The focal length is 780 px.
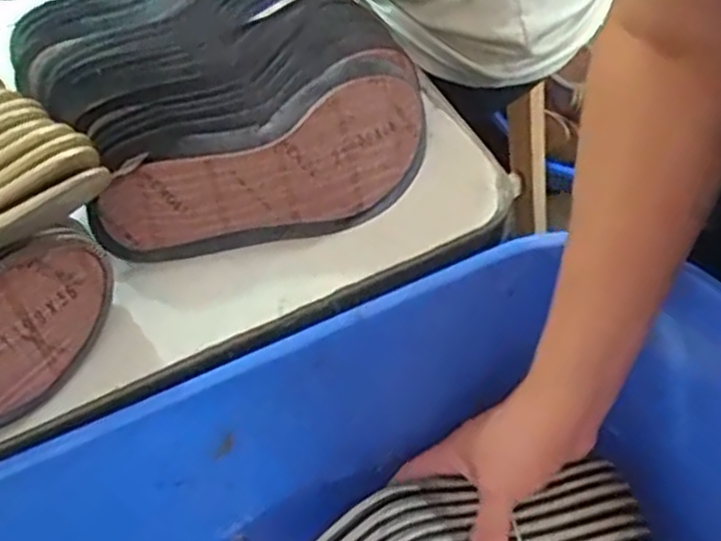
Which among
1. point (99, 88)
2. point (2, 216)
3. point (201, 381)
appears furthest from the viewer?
point (99, 88)

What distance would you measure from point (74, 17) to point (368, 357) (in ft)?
1.091

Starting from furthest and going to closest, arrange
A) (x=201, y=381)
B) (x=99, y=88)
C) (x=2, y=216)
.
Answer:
(x=99, y=88) > (x=201, y=381) > (x=2, y=216)

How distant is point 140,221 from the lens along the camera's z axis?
1.580 ft

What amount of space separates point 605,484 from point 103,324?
0.332 metres

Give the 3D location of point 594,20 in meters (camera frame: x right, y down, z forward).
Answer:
(0.225, -0.242, 0.740)

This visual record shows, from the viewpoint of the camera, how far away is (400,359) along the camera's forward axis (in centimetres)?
50.9

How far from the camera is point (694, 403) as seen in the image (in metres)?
0.530

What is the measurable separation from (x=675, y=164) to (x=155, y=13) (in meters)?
0.371

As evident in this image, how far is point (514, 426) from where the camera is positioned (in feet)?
1.549

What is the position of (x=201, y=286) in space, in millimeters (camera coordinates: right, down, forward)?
(-104, 10, 504)

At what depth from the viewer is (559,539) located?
0.497 m

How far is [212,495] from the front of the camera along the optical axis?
1.639ft

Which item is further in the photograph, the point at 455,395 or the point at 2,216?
the point at 455,395

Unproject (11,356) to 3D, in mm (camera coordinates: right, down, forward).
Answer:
(-190, 46, 424)

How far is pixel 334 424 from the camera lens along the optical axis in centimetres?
51.2

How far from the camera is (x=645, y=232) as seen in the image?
417 millimetres

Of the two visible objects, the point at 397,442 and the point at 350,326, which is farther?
the point at 397,442

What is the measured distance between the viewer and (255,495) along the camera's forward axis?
0.512 m

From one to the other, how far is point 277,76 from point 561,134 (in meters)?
0.837

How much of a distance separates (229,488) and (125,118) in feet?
0.807

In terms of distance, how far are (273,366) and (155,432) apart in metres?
0.077

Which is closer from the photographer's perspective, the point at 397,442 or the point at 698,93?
the point at 698,93
